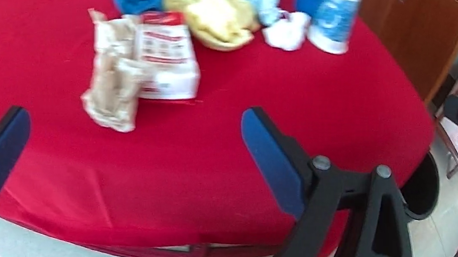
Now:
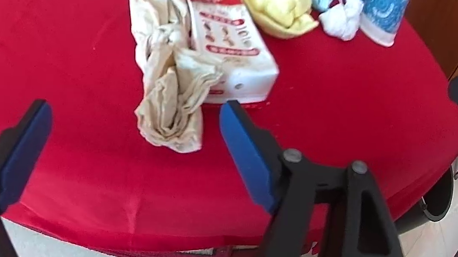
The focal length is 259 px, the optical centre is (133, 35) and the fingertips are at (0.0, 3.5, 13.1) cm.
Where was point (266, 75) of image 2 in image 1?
[187, 77]
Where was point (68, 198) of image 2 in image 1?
[47, 179]
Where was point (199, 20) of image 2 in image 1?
[142, 38]
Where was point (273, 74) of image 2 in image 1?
[193, 76]
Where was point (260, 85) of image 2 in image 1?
[184, 85]
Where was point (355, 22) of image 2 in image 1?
[300, 34]
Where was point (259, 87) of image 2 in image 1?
[183, 87]
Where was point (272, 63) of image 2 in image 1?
[193, 68]
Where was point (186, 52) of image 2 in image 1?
[124, 60]
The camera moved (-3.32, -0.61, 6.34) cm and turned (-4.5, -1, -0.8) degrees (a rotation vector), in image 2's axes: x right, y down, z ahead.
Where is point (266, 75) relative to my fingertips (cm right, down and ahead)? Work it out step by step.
In image 1: (187, 77)
Lens distortion: too large to triangulate
Depth by eye ≈ 14.0 cm
Right of the camera ≈ 8.0 cm
Down from the camera ≈ 2.4 cm
From the fingertips = (right, down, depth) - fingertips = (8.0, 2.4, 14.0) - (0.0, 3.5, 13.1) = (8.0, -1.1, 0.9) cm
Between the fingers? no
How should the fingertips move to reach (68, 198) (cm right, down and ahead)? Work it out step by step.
In image 1: (47, 179)
Lens distortion: too large to triangulate
Depth by eye ≈ 14.9 cm
Right of the camera ≈ -4.5 cm
Down from the camera ≈ 11.3 cm
From the fingertips = (right, down, depth) - fingertips = (-4.5, 11.3, 14.9) - (0.0, 3.5, 13.1) = (-4.5, 7.8, 1.8) cm
Between the fingers? no
